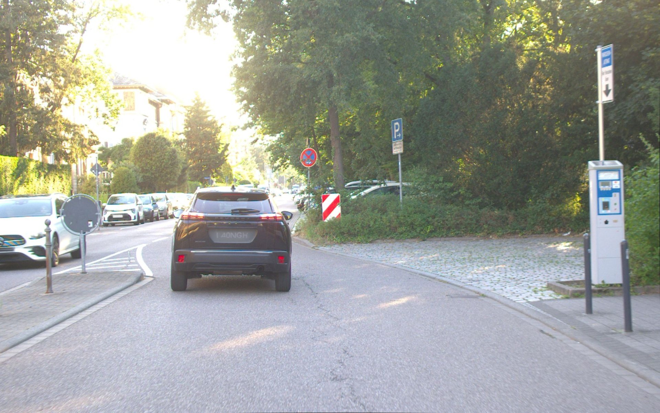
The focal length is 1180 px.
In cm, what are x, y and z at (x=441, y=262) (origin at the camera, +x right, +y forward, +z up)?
(233, 2404, -122)

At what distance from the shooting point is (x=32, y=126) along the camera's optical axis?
203 ft

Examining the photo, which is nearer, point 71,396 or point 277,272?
point 71,396

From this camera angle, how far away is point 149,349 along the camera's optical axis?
1116 centimetres

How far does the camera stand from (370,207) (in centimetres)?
3292

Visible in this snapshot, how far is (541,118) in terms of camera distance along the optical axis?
3154 centimetres

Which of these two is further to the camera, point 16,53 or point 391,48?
point 16,53

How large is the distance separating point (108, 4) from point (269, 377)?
66.6 m

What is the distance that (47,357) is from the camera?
412 inches

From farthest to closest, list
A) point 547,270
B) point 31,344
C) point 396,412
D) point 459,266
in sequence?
1. point 459,266
2. point 547,270
3. point 31,344
4. point 396,412

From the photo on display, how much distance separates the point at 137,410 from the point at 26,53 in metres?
56.5

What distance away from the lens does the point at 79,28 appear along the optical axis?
61.4 metres

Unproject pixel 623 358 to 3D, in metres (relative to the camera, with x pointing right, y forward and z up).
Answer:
(2.66, 10.60, -1.40)

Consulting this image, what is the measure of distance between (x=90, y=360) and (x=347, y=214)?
2246cm

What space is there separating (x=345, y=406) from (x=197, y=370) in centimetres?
203

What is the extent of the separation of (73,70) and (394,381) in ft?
177

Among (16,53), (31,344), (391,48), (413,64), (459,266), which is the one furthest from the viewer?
(16,53)

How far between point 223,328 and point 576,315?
4.22 m

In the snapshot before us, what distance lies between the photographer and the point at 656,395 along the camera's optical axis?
8898 mm

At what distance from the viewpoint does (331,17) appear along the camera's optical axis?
30.7 m

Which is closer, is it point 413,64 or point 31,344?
point 31,344

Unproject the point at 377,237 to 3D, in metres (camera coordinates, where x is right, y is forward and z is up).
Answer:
(1.35, 31.70, -0.95)

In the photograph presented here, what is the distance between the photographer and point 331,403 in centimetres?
847
